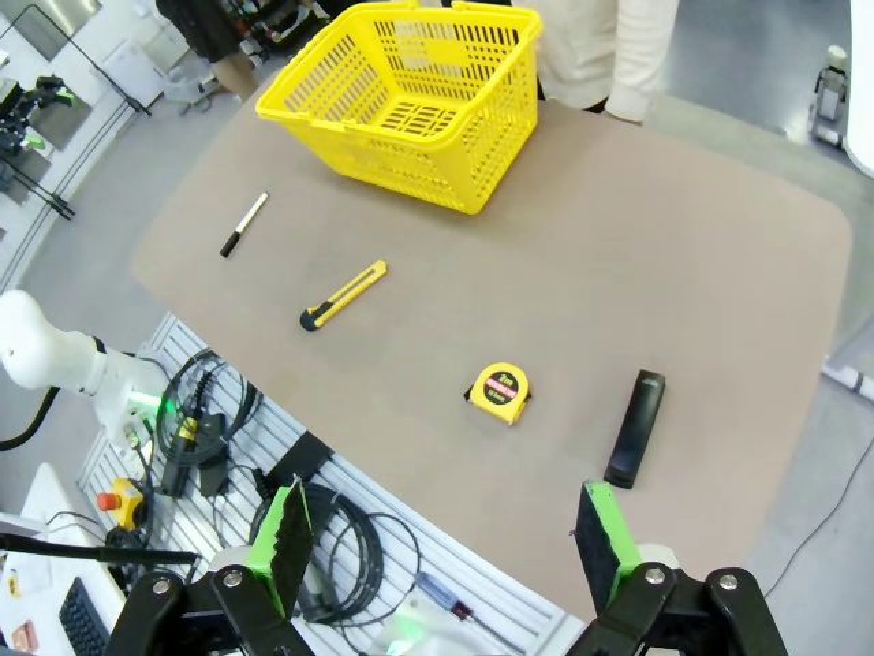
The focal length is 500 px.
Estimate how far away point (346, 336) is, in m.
0.66
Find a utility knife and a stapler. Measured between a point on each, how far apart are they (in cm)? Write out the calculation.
Utility knife: pixel (342, 294), depth ≈ 67.2 cm
Stapler: pixel (635, 428), depth ≈ 45.3 cm
Difference in the image plane ≈ 35.6 cm
Depth difference = 67.2 − 45.3 = 21.9 cm
Distance = √(difference in the image plane² + depth difference²) = √(35.6² + 21.9²) = 41.8 cm
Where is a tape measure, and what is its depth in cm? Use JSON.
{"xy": [501, 391], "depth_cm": 53.4}
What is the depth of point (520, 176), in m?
0.66
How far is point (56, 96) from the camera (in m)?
0.57
